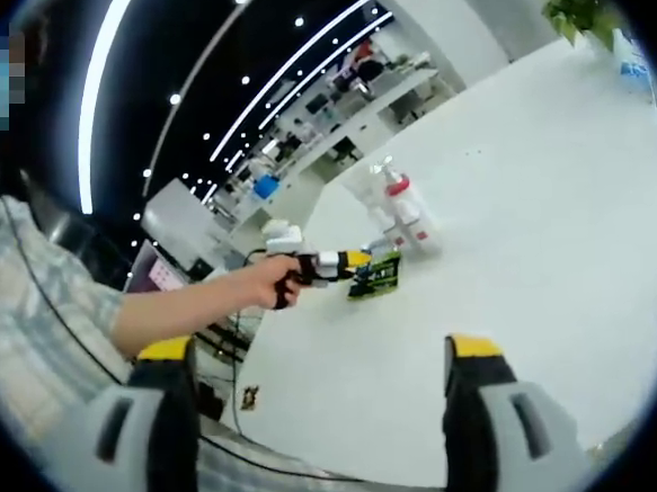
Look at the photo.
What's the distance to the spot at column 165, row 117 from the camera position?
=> 249.5 cm
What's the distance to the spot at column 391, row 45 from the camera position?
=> 382.8 cm
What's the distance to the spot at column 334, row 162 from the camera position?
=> 340.3 cm
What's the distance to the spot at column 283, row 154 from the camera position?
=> 529.8 cm
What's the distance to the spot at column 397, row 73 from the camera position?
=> 263.4 cm
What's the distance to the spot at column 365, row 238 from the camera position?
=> 57.9 cm
